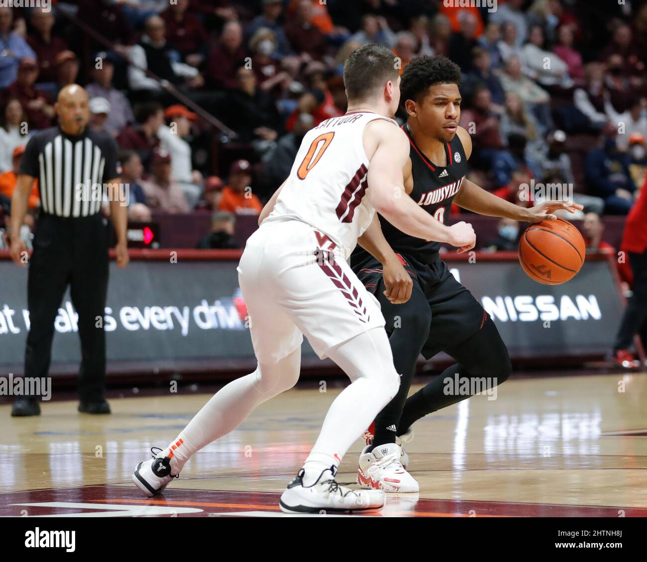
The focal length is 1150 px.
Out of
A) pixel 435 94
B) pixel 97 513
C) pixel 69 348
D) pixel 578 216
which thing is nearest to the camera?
pixel 97 513

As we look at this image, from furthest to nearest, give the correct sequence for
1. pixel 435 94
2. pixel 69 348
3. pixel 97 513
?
pixel 69 348 → pixel 435 94 → pixel 97 513

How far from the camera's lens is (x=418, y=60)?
6043mm

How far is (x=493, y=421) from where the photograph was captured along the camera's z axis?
8594 millimetres

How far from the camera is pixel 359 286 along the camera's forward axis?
4766 millimetres

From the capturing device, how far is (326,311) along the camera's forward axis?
462 cm

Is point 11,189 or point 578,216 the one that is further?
point 578,216

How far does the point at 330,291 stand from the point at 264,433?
364 centimetres

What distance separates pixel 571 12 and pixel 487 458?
18.9m

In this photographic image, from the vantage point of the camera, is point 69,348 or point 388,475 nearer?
point 388,475

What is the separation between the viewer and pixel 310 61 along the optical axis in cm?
1791

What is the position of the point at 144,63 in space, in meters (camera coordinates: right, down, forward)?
(-2.56, -3.11, 16.39)

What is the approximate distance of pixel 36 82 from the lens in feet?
50.3

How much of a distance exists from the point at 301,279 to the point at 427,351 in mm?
1889

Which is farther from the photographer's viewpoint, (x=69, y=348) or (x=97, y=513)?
(x=69, y=348)

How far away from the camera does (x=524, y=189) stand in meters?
15.4

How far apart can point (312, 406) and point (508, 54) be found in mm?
12593

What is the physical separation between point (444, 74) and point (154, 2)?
12826 millimetres

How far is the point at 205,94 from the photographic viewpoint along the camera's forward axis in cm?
1673

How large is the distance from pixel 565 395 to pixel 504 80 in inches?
417

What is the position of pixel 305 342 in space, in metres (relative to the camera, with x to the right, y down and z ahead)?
(-0.19, 0.66, 12.17)

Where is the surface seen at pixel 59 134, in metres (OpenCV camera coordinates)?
(-2.21, -1.23, 9.60)
